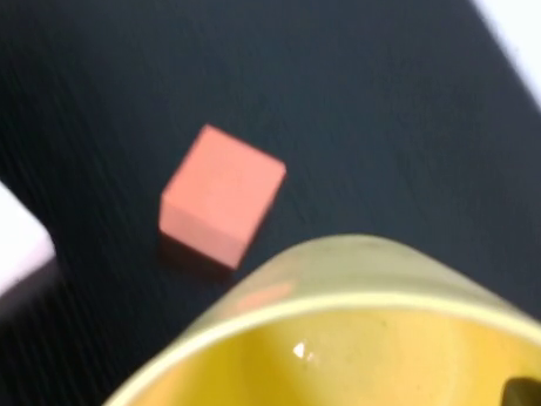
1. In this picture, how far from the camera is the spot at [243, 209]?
0.267 metres
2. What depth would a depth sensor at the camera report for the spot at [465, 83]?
0.358 metres
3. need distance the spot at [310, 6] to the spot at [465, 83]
0.086 metres
